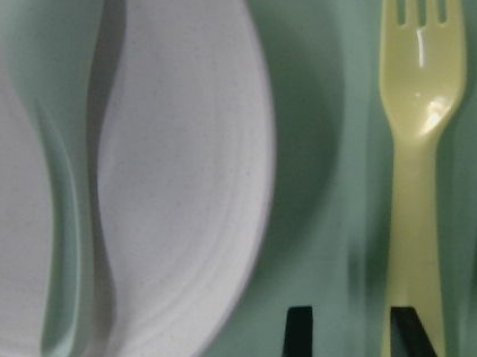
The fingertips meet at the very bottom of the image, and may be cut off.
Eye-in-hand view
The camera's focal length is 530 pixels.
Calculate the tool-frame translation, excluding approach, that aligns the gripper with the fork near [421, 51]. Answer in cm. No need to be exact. right: 2 / up: 9
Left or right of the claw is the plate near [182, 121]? left
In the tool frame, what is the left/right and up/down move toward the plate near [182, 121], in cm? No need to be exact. left: 5 / up: 7
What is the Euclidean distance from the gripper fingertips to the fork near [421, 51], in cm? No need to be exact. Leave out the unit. 9
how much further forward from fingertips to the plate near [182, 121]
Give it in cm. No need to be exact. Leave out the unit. 2
